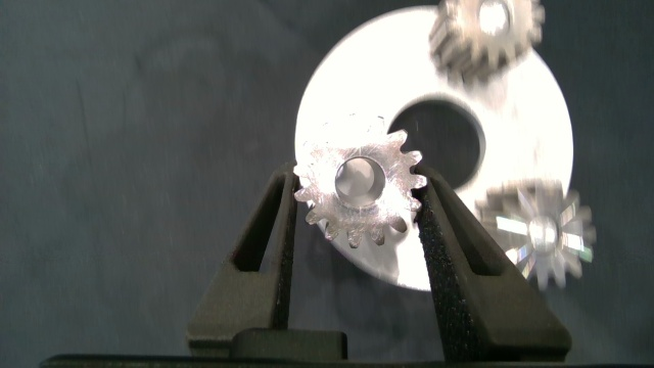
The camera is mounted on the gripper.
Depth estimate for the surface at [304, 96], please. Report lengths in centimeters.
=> about 17.0 centimeters
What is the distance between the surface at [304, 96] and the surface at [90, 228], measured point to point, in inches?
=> about 5.0 inches
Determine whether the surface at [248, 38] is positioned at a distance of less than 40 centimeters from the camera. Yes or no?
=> yes
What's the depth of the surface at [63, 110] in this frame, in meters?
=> about 0.169 meters
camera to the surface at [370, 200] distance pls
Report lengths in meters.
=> about 0.105 meters
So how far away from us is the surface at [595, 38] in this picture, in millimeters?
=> about 173 millimeters
